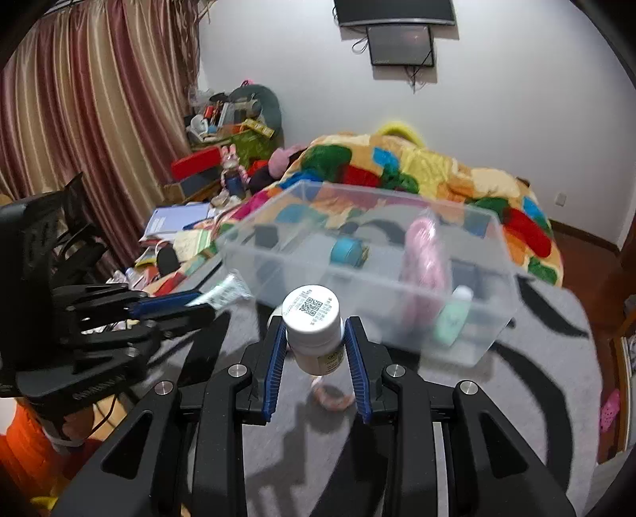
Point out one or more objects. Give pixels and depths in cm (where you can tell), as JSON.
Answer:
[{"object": "blue tape roll", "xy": [345, 251], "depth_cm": 24.9}, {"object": "pink coil", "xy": [423, 255], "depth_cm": 17.7}, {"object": "white pill bottle", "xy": [313, 330], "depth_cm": 9.6}, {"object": "clear plastic bin", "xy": [397, 294]}]

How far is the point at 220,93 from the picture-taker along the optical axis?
1.573 meters

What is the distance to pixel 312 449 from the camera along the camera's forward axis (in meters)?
0.133

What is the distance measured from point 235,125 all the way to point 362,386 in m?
1.880

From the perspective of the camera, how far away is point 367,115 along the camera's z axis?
1.421 meters

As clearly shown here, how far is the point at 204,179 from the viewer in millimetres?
1159

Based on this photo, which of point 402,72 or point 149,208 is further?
point 149,208

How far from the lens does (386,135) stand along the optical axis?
4.701 feet

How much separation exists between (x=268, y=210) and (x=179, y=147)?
5.902 ft

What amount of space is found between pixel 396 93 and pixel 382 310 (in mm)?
1623

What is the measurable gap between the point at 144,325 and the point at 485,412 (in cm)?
16.2

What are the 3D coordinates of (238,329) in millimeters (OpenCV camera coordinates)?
(-72, 64, 228)

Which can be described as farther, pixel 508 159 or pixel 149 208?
pixel 149 208

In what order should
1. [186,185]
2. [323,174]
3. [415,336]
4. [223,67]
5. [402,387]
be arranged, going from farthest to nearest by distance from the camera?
[223,67] → [186,185] → [323,174] → [415,336] → [402,387]

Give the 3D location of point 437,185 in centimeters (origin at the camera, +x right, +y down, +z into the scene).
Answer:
(40.4, -25.6, 69.3)

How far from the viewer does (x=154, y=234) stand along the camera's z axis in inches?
30.03

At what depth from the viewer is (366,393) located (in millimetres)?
69

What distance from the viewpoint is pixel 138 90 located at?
106.7 cm
